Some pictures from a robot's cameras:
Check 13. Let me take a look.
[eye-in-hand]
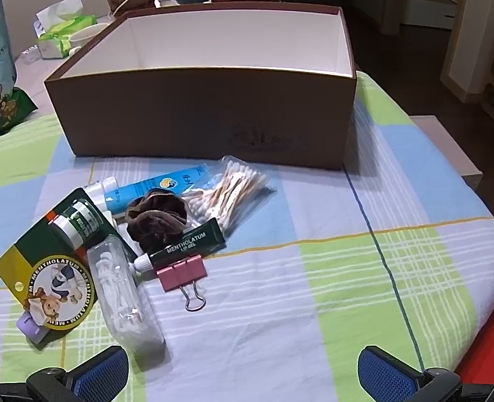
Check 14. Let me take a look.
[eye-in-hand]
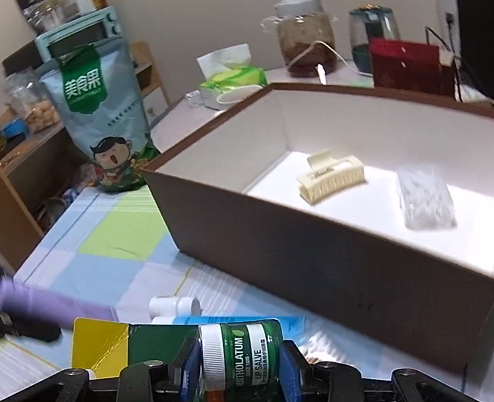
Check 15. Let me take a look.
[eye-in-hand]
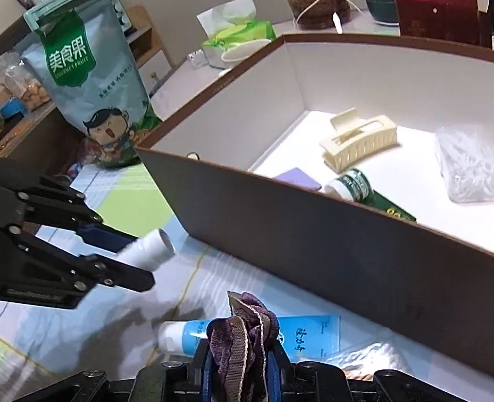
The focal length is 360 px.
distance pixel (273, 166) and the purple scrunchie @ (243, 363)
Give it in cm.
Approx. 33.2 centimetres

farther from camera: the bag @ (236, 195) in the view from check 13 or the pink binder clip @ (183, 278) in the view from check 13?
The bag

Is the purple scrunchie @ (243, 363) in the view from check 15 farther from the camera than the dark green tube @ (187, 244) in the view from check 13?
No

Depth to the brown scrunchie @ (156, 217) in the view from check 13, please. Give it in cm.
Approx. 29.3 centimetres

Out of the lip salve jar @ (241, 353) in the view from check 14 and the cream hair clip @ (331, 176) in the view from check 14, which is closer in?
The lip salve jar

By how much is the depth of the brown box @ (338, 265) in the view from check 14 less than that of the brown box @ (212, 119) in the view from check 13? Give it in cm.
12.5 centimetres

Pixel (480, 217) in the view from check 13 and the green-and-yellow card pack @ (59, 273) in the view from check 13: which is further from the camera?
Pixel (480, 217) in the view from check 13

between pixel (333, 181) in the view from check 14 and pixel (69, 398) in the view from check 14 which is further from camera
Pixel (333, 181) in the view from check 14

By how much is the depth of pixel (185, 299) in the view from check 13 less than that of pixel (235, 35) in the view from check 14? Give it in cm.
105.5 centimetres

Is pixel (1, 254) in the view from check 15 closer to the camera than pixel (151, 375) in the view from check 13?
Yes

